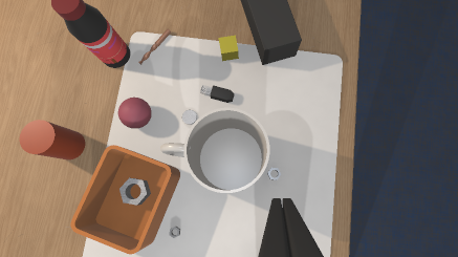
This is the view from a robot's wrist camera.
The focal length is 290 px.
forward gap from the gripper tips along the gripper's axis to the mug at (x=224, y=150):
236 millimetres.
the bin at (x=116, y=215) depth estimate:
390 millimetres.
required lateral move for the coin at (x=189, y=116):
Left.
